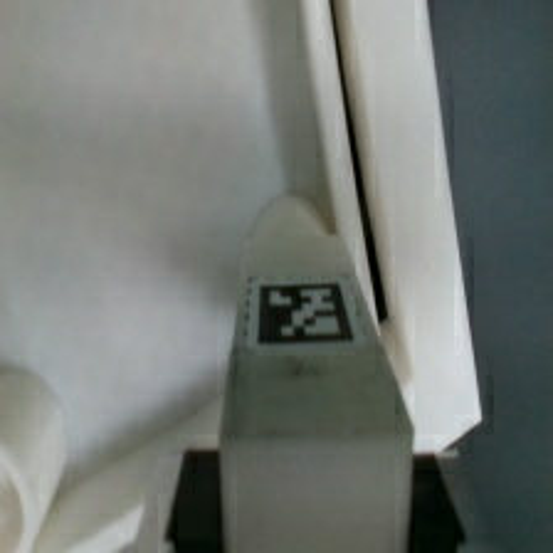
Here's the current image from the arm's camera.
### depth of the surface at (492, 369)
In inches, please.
6.4 inches

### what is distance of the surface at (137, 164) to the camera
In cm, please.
14.0 centimeters

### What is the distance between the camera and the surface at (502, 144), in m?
0.146 meters

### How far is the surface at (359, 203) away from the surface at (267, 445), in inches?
3.0 inches

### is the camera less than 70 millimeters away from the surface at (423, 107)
No

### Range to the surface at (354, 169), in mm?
127 millimeters

